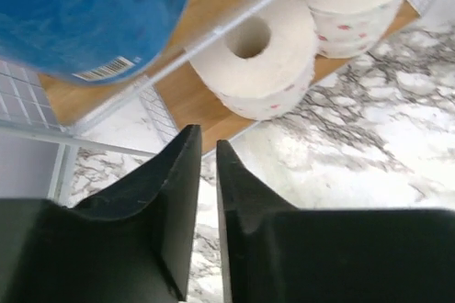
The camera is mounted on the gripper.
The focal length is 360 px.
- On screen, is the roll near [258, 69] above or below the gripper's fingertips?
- above
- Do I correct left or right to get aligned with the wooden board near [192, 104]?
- left
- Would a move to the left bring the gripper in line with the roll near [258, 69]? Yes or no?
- no
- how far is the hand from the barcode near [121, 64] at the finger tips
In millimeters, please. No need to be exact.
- around 53 millimetres
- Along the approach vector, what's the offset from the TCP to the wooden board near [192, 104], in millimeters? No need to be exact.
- around 190 millimetres
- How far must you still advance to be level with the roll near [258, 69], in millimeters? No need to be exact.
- around 129 millimetres
